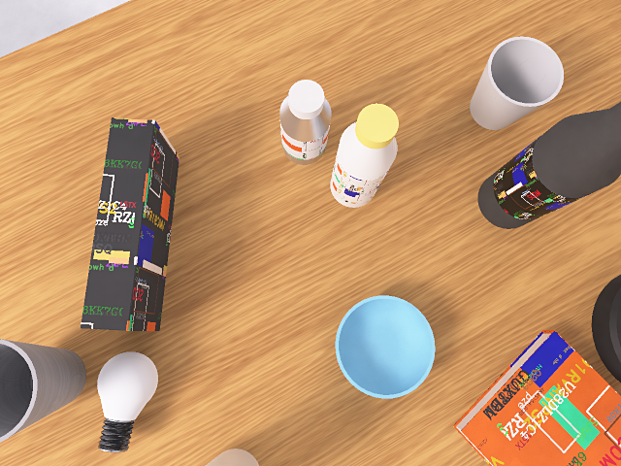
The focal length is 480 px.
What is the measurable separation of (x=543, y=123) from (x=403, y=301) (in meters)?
0.256

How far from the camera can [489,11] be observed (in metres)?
0.537

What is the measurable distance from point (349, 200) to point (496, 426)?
0.801ft

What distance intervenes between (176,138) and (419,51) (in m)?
0.280

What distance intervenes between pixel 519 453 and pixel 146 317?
34.9 centimetres

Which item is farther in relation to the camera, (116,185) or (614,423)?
(614,423)

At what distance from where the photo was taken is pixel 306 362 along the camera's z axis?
0.453 meters

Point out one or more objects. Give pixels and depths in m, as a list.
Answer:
- box (132,229): 0.384 m
- bulb (124,397): 0.397 m
- bowl (385,347): 0.454 m
- cup (518,80): 0.490 m

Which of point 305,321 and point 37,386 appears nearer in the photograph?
point 37,386

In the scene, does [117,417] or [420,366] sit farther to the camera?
[420,366]

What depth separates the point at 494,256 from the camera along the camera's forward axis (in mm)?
480

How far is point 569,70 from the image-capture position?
1.722 ft

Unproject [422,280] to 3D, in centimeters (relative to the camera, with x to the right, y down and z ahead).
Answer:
(11.1, 4.7, 47.2)

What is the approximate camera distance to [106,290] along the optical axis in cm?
37.3

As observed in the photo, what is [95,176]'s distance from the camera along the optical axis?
19.03 inches

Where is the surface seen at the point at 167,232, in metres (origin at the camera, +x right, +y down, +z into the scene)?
(-0.139, 0.000, 0.461)

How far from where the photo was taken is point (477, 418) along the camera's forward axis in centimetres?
42.6

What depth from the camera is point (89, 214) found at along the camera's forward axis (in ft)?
1.559
